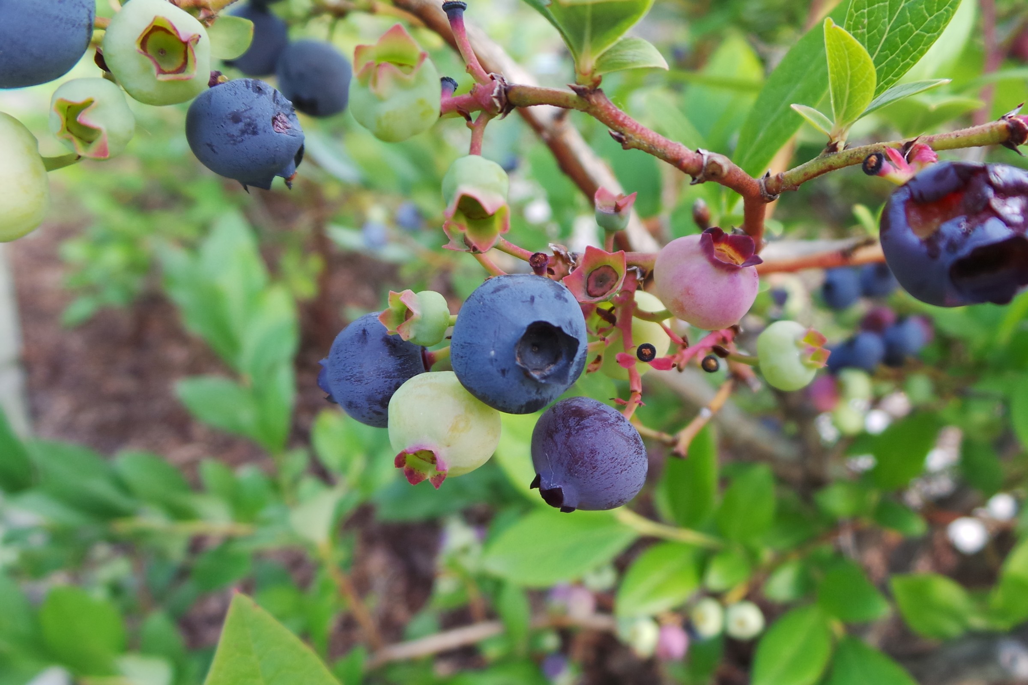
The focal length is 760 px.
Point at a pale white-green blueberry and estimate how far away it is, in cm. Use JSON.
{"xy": [440, 428], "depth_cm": 7.8}
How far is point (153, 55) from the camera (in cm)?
8.0
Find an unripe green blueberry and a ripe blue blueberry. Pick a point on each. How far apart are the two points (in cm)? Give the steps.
Unripe green blueberry: pixel (395, 87), depth ≈ 7.6 cm
Ripe blue blueberry: pixel (519, 342), depth ≈ 7.4 cm
Difference in the image plane ≈ 2.8 cm
Depth difference = 7.6 - 7.4 = 0.2 cm
Distance = √(difference in the image plane² + depth difference²) = √(2.8² + 0.2²) = 2.8 cm
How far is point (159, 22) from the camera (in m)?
0.077
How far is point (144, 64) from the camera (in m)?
0.079
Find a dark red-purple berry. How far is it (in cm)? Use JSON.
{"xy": [587, 456], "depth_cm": 7.9}
